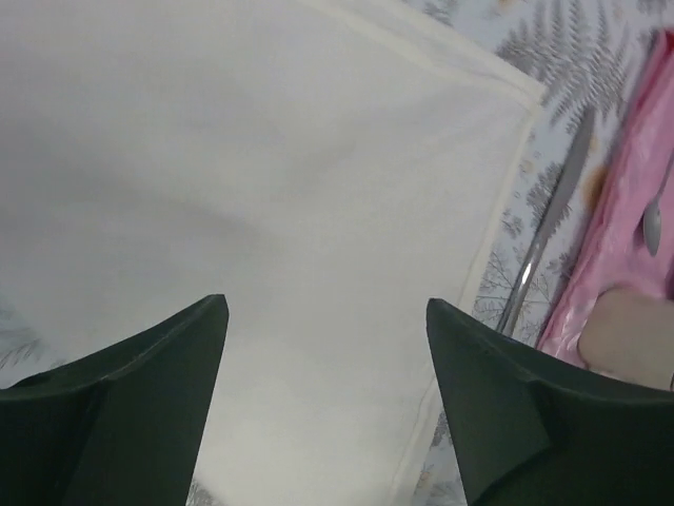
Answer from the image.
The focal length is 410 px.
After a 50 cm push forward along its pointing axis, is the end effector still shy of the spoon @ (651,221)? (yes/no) no
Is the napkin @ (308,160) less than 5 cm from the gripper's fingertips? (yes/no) no
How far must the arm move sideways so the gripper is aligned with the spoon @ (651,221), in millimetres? right by 316 mm
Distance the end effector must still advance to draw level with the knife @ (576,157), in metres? about 0.201 m
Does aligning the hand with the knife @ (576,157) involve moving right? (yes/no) yes
